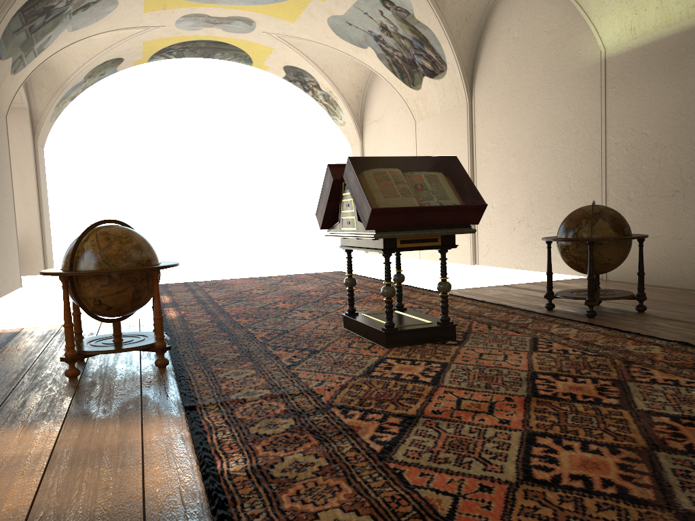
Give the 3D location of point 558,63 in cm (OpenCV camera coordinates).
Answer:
(428, -425, 1223)

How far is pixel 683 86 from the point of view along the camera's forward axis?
30.8 ft

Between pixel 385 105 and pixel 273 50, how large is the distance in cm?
428

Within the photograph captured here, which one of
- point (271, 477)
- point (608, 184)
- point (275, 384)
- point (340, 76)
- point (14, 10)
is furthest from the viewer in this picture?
point (340, 76)

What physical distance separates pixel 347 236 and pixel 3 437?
3687mm

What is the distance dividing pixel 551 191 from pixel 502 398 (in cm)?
940

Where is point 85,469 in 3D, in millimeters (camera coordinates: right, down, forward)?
(-1477, 1110, 3397)

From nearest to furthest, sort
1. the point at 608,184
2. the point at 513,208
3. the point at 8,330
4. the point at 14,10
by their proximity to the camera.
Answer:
the point at 8,330 < the point at 608,184 < the point at 14,10 < the point at 513,208

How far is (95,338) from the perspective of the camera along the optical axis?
20.2ft

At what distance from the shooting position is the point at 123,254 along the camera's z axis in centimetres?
557

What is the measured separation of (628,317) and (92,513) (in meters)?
6.44

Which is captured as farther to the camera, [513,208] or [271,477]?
[513,208]

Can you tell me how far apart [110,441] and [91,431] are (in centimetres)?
29

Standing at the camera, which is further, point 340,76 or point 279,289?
point 340,76

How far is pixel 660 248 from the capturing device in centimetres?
1005

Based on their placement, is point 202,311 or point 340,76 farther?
point 340,76

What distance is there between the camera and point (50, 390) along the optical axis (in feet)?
16.9

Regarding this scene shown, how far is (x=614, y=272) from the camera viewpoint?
11.1 meters

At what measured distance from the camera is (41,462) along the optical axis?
11.5 ft

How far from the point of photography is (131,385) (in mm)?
5158

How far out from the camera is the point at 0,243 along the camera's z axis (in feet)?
43.0

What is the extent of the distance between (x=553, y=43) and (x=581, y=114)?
177 cm

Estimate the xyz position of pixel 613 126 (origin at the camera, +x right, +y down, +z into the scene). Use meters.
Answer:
(4.78, -2.63, 10.84)
